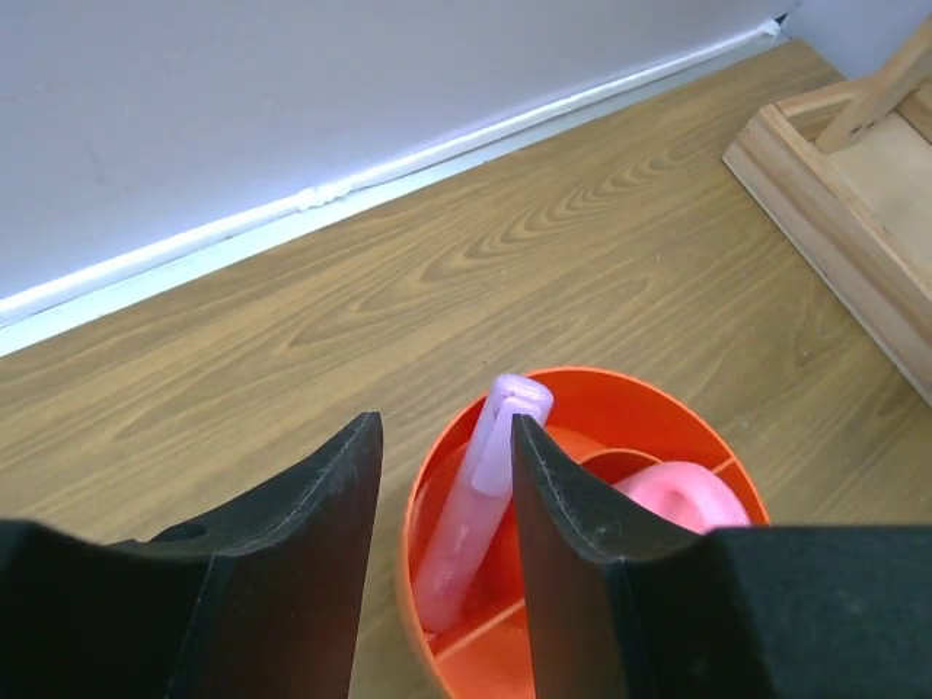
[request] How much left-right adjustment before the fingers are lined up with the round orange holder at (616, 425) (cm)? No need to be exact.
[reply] right: 8 cm
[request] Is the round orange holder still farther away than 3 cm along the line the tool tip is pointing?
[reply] yes
